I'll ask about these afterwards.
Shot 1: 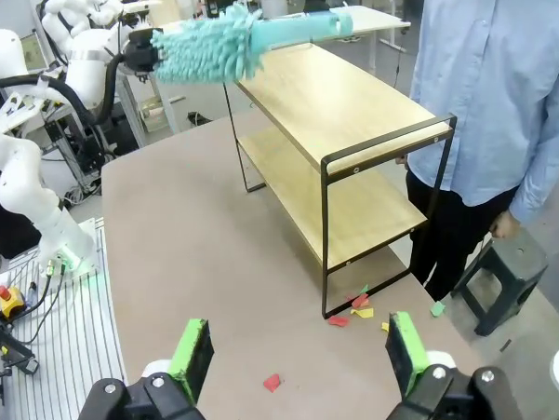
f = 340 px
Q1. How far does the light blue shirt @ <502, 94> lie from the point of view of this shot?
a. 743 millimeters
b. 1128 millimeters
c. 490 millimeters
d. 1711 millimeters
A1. c

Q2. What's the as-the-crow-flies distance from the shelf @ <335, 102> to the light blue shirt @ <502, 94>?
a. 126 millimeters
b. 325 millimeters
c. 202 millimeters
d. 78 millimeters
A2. b

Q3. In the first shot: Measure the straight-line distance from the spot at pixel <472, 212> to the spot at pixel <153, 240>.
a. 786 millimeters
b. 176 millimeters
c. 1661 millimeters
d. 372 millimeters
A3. a

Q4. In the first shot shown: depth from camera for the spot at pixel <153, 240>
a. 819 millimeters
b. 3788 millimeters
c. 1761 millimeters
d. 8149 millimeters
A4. a

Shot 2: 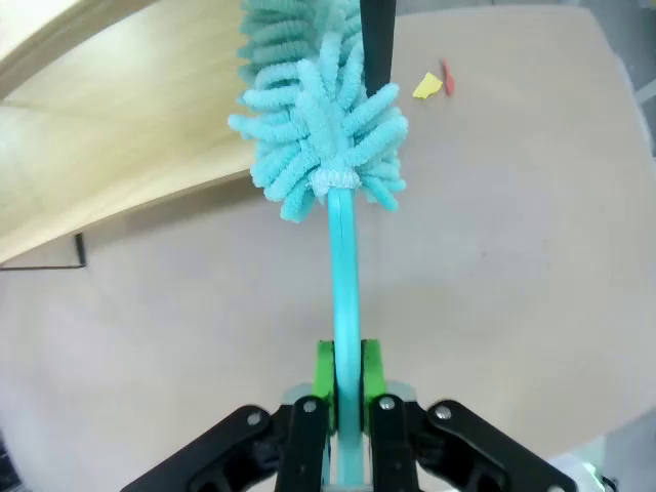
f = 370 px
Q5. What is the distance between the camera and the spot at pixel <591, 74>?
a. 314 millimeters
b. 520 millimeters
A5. a

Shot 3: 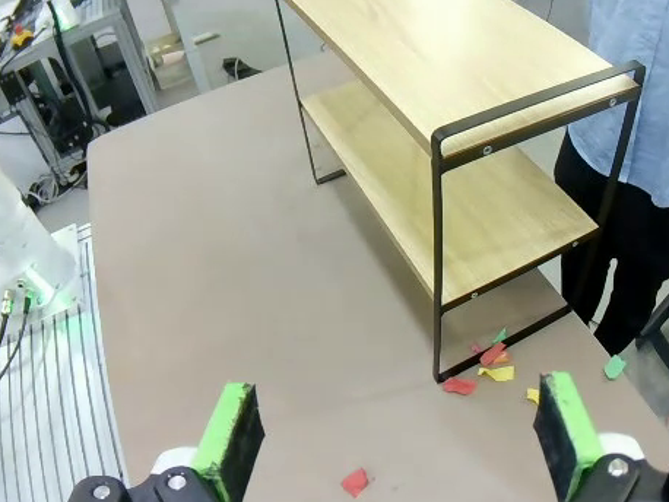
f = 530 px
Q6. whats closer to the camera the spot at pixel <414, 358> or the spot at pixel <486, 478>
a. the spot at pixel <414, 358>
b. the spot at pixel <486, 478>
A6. b

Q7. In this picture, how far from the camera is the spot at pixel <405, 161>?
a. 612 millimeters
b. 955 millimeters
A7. a

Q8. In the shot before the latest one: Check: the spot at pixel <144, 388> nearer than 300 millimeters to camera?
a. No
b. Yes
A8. a

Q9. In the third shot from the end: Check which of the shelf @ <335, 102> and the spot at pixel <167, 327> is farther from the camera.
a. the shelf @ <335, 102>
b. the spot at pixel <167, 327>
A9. b

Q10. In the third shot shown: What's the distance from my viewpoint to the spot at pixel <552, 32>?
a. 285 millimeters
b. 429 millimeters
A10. b

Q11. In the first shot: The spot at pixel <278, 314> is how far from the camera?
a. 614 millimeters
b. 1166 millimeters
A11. a

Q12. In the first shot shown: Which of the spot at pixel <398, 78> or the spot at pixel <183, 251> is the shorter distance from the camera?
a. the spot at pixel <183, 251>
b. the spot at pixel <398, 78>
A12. a

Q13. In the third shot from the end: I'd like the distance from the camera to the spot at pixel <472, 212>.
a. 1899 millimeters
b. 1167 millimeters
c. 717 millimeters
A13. c

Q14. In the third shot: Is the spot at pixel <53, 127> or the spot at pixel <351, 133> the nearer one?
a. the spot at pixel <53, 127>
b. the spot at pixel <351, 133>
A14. b

